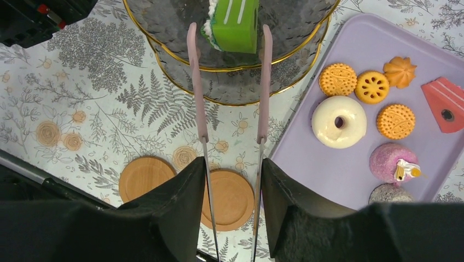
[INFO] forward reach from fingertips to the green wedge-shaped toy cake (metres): 0.09
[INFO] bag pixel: Not visible.
